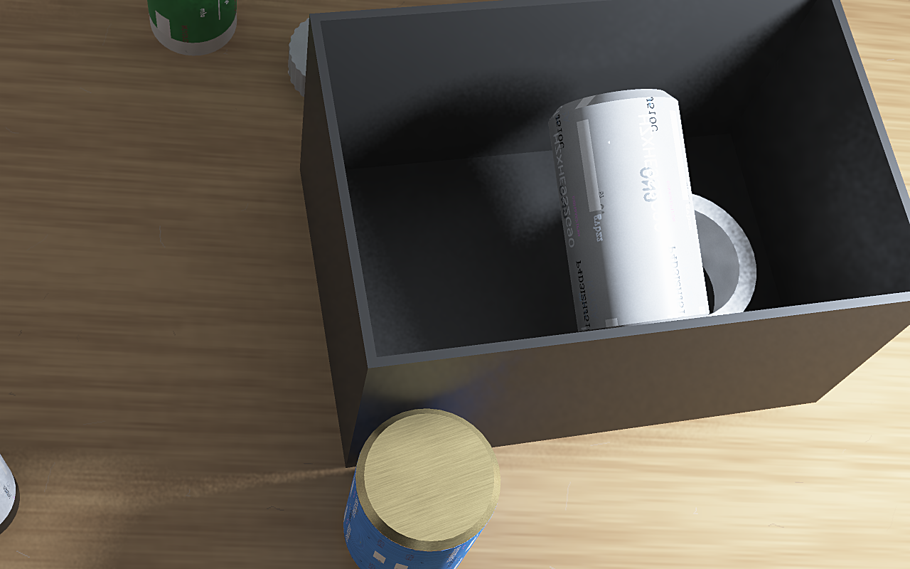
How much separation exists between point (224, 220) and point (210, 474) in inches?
6.44

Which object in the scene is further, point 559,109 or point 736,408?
point 736,408

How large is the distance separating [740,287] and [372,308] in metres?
0.225

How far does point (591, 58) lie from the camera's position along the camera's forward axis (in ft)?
2.528

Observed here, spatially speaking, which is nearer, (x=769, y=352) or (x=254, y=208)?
(x=769, y=352)

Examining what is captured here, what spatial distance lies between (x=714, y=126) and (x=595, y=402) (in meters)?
0.246

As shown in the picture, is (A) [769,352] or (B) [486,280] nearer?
(A) [769,352]

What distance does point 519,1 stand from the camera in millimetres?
709

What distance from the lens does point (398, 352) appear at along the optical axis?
79.6 centimetres

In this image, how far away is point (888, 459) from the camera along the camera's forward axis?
2.676ft

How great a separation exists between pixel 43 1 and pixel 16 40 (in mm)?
35

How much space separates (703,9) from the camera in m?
0.744

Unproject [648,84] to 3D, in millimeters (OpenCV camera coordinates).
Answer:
(120, -124, 812)

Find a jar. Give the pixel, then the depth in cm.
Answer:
[627, 210], 70.4 cm

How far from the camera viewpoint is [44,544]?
72.4cm

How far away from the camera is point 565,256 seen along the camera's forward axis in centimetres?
83.9

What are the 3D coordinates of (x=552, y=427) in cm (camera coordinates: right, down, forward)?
(5.7, 8.4, 76.6)

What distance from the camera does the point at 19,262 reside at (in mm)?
789
